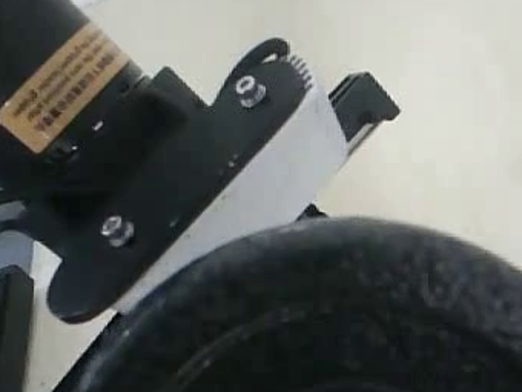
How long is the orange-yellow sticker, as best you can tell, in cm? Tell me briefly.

3.5 cm, roughly.

